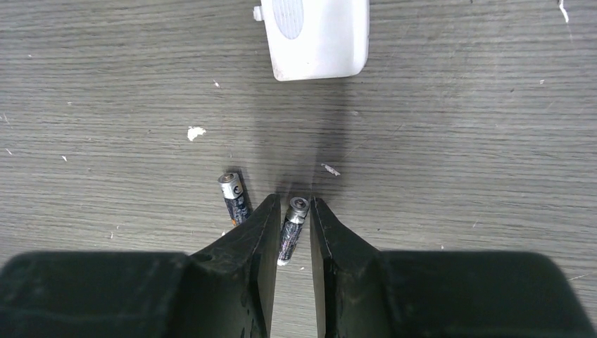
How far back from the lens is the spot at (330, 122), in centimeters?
~12.7 cm

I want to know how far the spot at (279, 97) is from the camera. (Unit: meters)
~0.126 m

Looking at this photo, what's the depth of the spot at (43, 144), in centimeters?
~16.2 cm

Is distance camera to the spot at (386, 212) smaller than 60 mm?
no

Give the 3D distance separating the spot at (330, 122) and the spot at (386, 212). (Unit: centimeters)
~5.3 cm

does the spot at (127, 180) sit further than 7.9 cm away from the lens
yes

